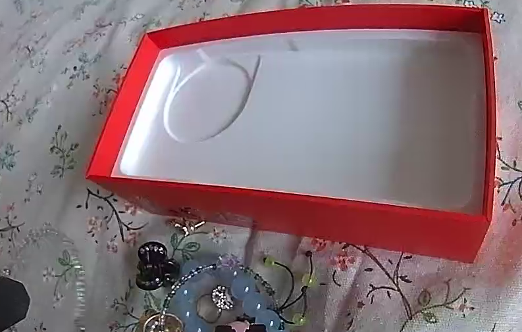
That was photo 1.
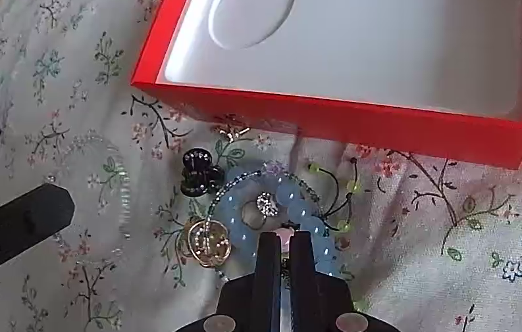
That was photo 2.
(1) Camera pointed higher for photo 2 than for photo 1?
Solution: No.
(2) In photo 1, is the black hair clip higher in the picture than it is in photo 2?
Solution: No.
